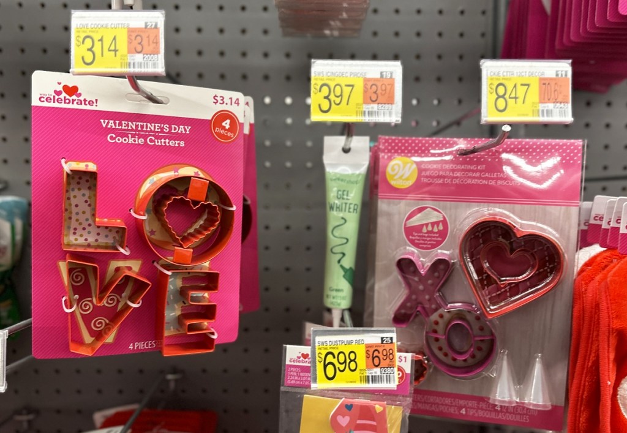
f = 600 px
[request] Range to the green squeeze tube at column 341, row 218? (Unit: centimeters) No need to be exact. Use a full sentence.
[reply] Looking through the camera, the green squeeze tube at column 341, row 218 is about 39 cm away.
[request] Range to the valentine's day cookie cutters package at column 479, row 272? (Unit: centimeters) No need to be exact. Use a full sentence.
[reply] Looking through the camera, the valentine's day cookie cutters package at column 479, row 272 is about 39 cm away.
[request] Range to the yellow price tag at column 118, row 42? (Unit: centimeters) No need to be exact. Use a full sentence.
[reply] Looking through the camera, the yellow price tag at column 118, row 42 is about 33 cm away.
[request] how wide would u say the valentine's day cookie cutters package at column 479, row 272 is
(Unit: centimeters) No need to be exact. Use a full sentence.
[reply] The valentine's day cookie cutters package at column 479, row 272 has a width of 14 cm.
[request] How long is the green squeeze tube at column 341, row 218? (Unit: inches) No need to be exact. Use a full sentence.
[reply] Lengthwise, the green squeeze tube at column 341, row 218 comes in at around 5 in.
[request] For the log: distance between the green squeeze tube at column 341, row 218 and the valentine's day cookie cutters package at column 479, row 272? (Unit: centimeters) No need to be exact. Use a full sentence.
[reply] The green squeeze tube at column 341, row 218 and the valentine's day cookie cutters package at column 479, row 272 are 10 cm apart.
